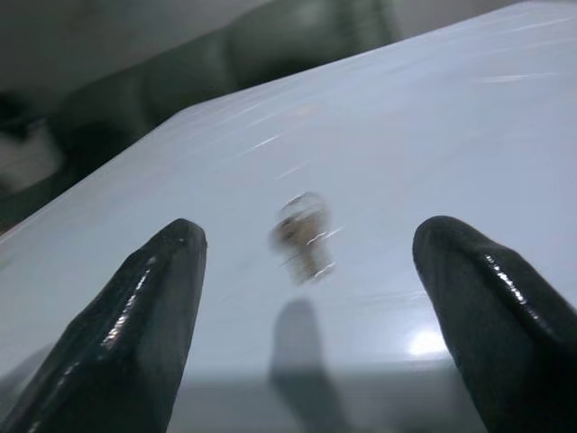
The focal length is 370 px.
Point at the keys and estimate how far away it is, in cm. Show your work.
Pixel: (304, 234)
Endpoints: (281, 253), (328, 224)
Size in the image = sqrt((328 - 281)**2 + (253 - 224)**2) = 55 px
Real size ~ 3.0 cm
Depth = focal length * real size / size in the image = 370 * 3.0 / 55 = 20.2 cm
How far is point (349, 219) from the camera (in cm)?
19.8
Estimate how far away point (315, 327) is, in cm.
14.2
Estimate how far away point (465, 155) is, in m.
0.223
